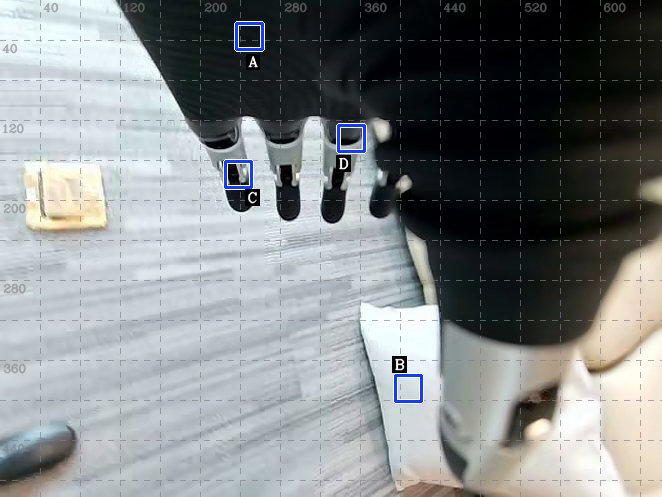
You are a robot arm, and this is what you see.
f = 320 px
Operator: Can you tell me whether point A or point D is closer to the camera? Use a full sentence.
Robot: Depth-wise, of point A and point D, the nearer is point A.
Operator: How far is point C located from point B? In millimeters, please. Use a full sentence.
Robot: Measured in 3D, the distance from point C to point B is 617 millimeters.
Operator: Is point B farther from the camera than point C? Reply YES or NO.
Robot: YES.
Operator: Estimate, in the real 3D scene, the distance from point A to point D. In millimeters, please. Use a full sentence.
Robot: Measured point to point, point A and point D are 63 millimeters apart.
